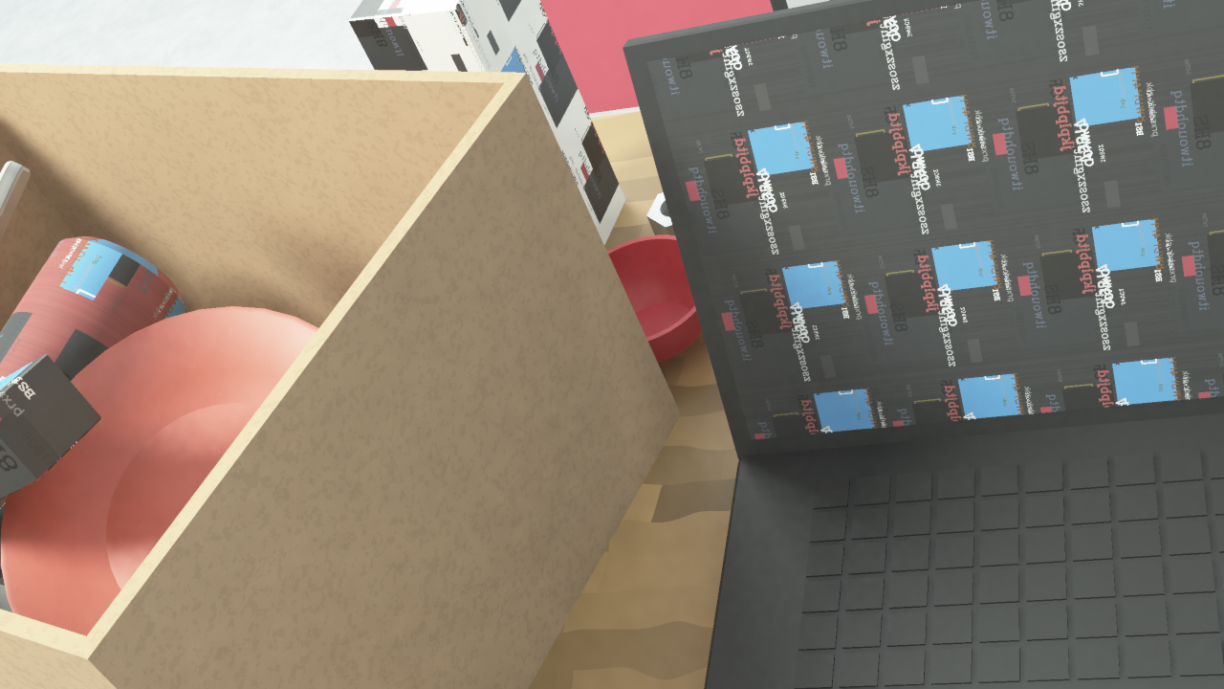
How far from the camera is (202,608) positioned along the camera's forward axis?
1.764ft

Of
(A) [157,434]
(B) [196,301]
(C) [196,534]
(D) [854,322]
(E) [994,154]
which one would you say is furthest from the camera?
(B) [196,301]

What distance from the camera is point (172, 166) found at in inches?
32.89

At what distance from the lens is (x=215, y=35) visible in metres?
3.303

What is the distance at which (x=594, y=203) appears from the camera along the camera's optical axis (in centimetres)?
91.0

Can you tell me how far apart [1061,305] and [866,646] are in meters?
0.168

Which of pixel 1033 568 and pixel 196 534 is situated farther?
pixel 1033 568

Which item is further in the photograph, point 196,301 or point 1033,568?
point 196,301

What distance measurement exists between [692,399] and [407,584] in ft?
0.745

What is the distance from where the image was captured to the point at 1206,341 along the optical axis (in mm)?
660

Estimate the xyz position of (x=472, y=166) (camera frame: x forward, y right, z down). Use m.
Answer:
(0.637, -0.057, -0.073)

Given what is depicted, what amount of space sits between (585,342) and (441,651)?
158mm

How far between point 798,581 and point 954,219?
17.2 cm

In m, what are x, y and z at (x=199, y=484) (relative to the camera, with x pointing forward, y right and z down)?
(0.743, -0.197, 0.067)

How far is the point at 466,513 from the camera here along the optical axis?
658 millimetres

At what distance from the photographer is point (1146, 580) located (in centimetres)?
62.9

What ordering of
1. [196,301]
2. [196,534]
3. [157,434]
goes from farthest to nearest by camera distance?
[196,301], [157,434], [196,534]

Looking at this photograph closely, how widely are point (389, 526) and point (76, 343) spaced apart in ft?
0.917

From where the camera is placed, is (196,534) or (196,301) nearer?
(196,534)

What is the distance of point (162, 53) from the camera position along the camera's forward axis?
3.332 metres

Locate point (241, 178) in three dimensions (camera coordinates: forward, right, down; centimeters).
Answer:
(81.2, -19.3, -8.7)

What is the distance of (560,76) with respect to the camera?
873 millimetres

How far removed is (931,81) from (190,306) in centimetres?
50.6
